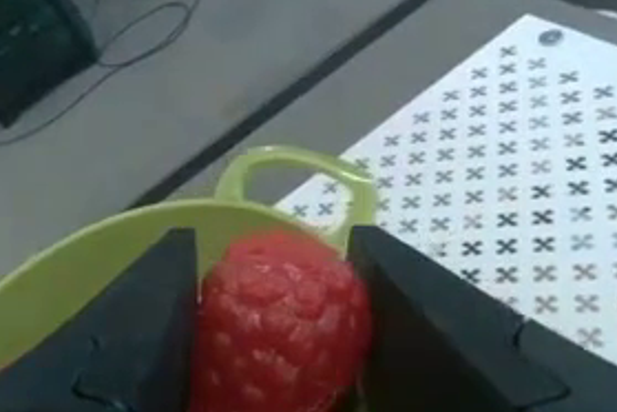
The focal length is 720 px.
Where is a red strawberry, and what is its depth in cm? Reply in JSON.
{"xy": [284, 306], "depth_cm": 8.4}
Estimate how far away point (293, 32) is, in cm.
245.9
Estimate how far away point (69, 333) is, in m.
0.071
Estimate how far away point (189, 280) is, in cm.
8.8
